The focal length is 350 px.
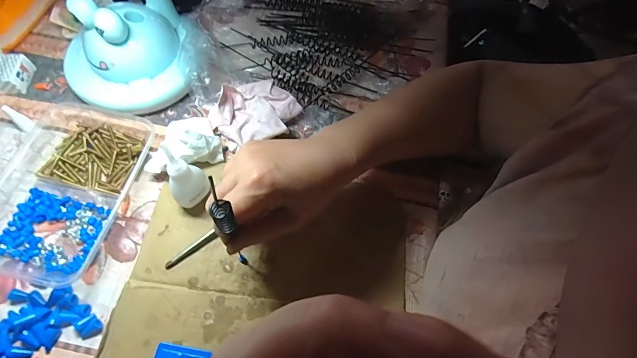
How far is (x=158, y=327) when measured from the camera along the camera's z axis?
293 millimetres

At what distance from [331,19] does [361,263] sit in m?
0.320

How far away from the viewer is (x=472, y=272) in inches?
10.24

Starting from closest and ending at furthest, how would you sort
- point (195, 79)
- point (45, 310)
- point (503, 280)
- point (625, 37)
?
point (503, 280) < point (45, 310) < point (195, 79) < point (625, 37)

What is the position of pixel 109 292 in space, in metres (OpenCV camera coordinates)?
(-0.183, 0.099, 0.303)

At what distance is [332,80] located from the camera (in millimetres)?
416

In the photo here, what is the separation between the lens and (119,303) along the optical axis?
0.299 meters

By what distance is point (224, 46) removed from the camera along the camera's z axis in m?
0.423

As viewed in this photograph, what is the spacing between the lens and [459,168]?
0.353 m

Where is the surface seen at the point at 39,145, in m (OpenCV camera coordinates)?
(-0.289, -0.034, 0.359)

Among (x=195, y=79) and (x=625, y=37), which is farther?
(x=625, y=37)

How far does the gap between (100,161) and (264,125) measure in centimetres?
16.9

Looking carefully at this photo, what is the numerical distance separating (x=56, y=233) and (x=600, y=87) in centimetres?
45.3

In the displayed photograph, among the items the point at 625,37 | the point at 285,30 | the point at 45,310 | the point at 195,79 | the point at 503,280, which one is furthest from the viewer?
the point at 625,37

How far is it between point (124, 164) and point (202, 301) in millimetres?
162

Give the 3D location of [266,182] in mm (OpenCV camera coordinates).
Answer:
(-35, 3, 235)

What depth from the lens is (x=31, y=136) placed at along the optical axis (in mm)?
368

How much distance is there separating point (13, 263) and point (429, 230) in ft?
1.257

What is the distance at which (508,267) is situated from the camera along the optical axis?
24.1 cm

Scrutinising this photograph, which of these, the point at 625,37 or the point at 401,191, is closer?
the point at 401,191

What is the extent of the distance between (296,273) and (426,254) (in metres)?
0.127

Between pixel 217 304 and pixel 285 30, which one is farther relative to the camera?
pixel 285 30

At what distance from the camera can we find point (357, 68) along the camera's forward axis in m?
0.423
